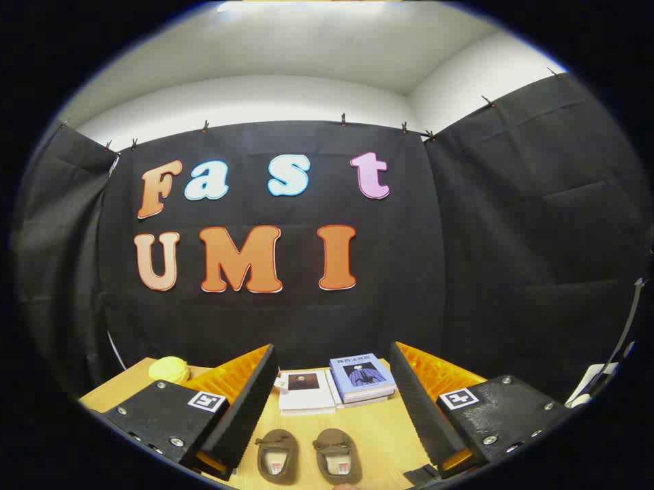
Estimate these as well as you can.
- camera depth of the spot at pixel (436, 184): 109.1cm
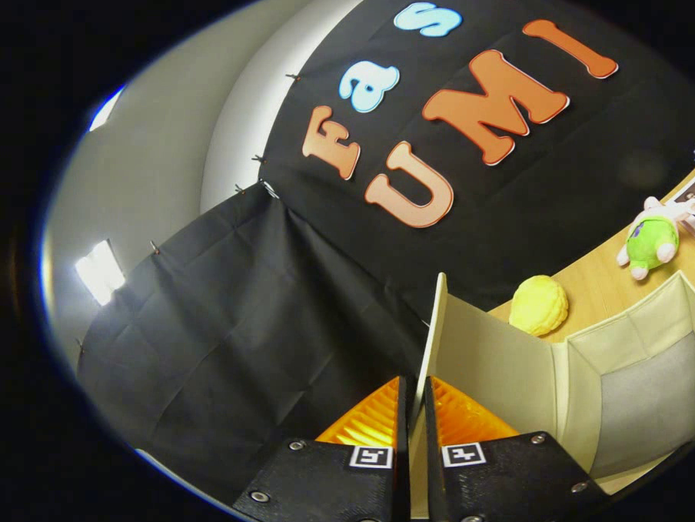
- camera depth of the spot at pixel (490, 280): 81.1cm
